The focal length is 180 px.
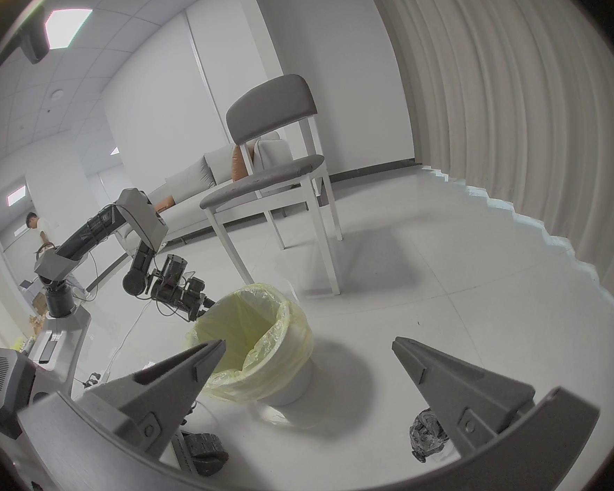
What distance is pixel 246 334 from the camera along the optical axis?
1.279 ft

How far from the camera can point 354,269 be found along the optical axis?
0.701 metres

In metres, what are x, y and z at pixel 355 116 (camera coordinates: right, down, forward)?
(0.499, -1.332, 1.593)

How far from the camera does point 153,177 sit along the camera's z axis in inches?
83.86

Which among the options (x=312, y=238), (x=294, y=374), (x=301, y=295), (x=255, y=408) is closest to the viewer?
(x=294, y=374)

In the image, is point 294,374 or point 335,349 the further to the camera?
point 335,349

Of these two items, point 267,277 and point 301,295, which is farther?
point 267,277

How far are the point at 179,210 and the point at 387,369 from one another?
1.997m

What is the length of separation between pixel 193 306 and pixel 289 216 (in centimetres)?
117.3

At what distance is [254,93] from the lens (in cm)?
60.8

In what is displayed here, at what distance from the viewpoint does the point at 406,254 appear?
26.72 inches

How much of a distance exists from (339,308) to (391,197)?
0.980 meters

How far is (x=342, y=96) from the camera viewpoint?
1503 mm

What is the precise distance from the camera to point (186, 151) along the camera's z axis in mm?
1958

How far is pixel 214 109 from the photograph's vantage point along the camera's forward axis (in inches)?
66.66

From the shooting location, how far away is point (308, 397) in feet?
1.151

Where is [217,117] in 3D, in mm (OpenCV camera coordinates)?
(-1056, -1530, 1751)

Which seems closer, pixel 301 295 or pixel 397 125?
pixel 301 295

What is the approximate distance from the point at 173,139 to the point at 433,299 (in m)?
3.039

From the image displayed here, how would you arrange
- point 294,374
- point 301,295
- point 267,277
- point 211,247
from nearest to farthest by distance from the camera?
point 294,374 < point 301,295 < point 267,277 < point 211,247

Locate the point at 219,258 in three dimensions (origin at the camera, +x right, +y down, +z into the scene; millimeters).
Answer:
(-627, 86, 1203)

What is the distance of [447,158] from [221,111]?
2.387 meters

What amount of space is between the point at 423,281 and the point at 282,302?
0.486m
